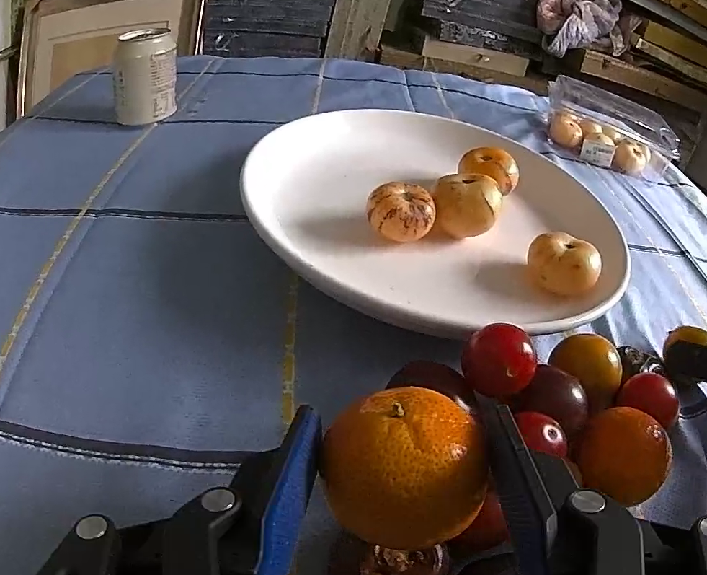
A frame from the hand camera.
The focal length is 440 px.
Q1. The white plate located at <295, 187> or the spot at pixel <675, 402>, farther from camera?
A1. The white plate located at <295, 187>

Q2. what is distance of the spot at pixel <509, 98> to the camera
(in mm)
A2. 569 millimetres

Q3. Not the pixel distance, the real one: how far is the spot at pixel <334, 396> from the white plate located at <295, 187> in mm?
A3. 152 millimetres

Q4. How far is the spot at pixel <675, 402> away from the spot at pixel <68, 386> in mm?
A4. 286 millimetres

Q5. Judging from the image, how far is the spot at pixel <230, 132> from the spot at pixel <559, 501> in mm?
A5. 388 millimetres

Q6. Compute the depth of the spot at pixel <334, 396> in camera coordinates. (in mm)
A6. 192 millimetres

Q7. How far does the spot at pixel <68, 386> lie from the point of view of this shot in mm?
A7. 174 millimetres

Q8. Compute the norm of the vector from the spot at pixel <509, 98> to the spot at pixel <251, 100>. (in mm)
A8. 364 millimetres

